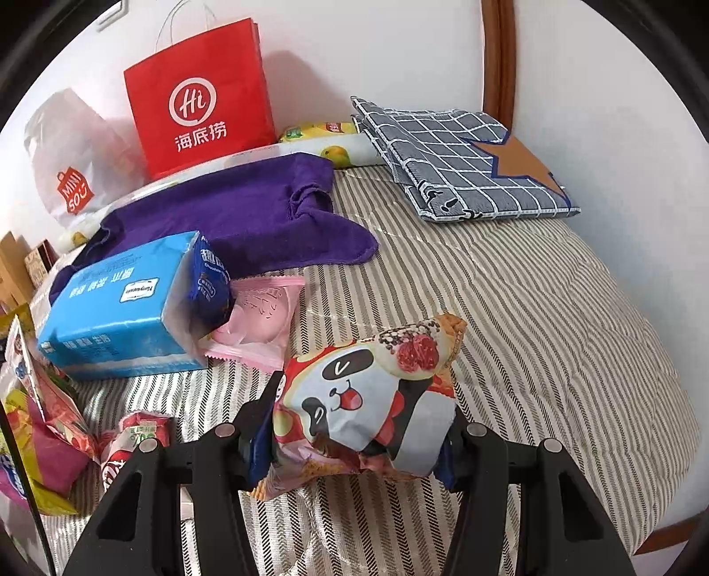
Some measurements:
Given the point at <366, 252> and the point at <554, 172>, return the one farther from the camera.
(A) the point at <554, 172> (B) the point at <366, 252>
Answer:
A
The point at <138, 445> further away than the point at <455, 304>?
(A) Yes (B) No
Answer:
B
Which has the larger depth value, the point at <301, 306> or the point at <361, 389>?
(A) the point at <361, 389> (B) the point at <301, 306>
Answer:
B
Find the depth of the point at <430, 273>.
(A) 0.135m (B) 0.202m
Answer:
B
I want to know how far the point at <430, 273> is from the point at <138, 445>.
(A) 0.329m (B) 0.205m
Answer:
B
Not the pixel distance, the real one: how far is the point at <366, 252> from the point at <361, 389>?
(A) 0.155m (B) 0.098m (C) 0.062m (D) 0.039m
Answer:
A
